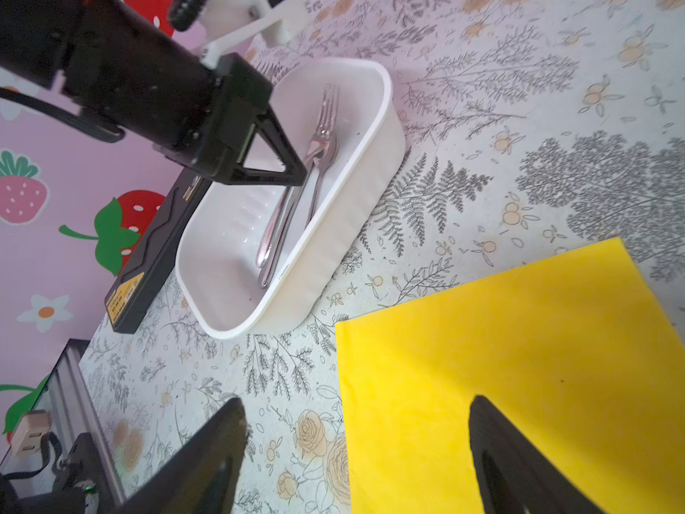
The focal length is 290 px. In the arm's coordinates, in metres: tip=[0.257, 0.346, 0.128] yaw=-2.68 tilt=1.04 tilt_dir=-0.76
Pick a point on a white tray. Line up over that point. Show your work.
White tray: pixel (351, 209)
Spot straight below the gripper: (445, 412)
Offset right in the image ~ -0.044 m
Offset up in the image ~ 0.137 m
Image right, in the arm's axes = (cos(yaw), sin(yaw)) = (cos(-2.68), sin(-2.68)) = (-0.895, -0.445)
Image up, in the arm's axes = (-sin(yaw), cos(yaw)) = (0.445, -0.895)
Move = offset right * image right + offset up * image up = -0.044 * (-0.895, -0.445) + 0.137 * (0.445, -0.895) = (0.100, -0.103) m
Target = tip + move = (0.257, 0.346) + (0.100, -0.103) = (0.357, 0.243) m
Distance to move = sqrt(0.100**2 + (-0.103)**2) = 0.144 m
Lined up already (within 0.02 m)? 0.144 >= 0.02, so no
